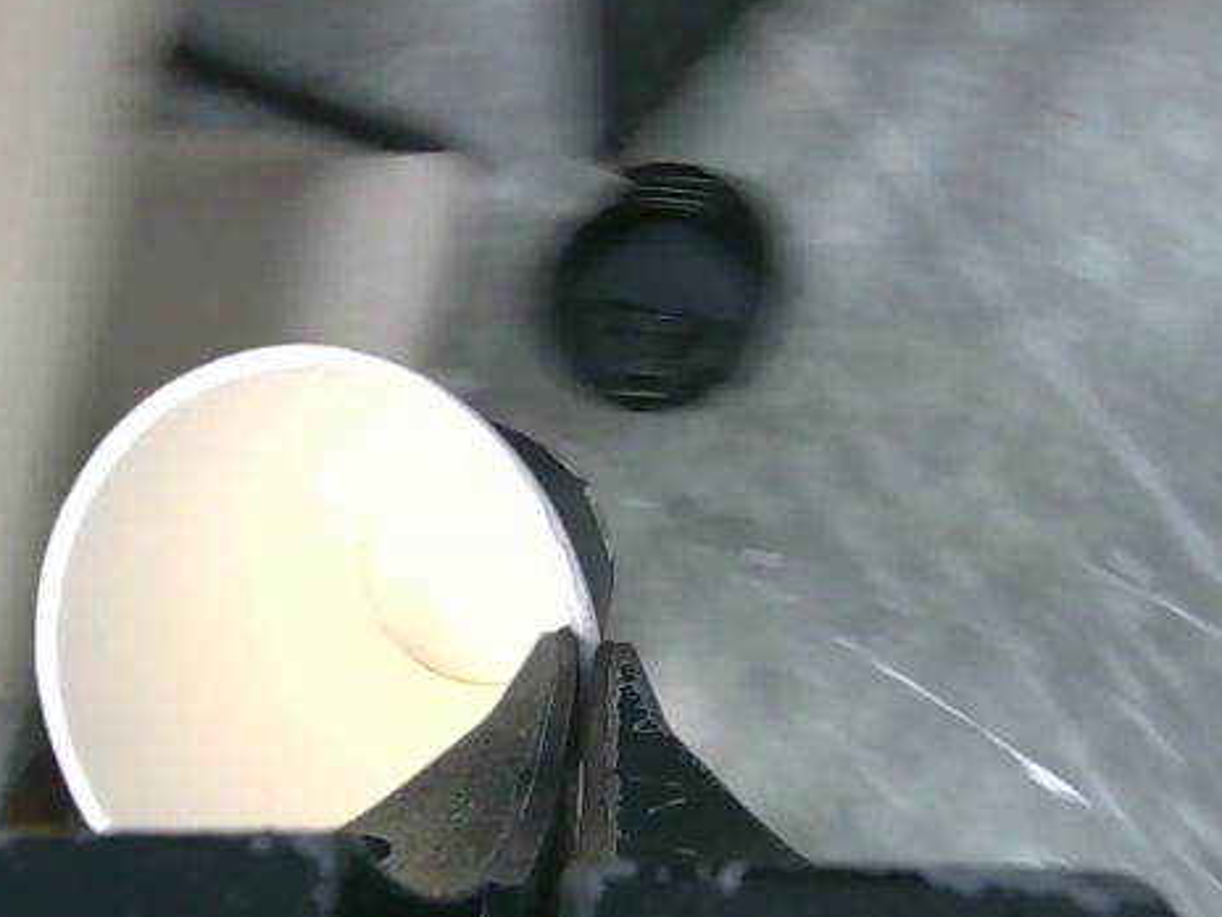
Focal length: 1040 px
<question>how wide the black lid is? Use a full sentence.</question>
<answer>For the black lid, the width is 84 mm.</answer>
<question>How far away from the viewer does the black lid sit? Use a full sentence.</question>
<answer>In camera coordinates, the black lid has a depth of 410 mm.</answer>
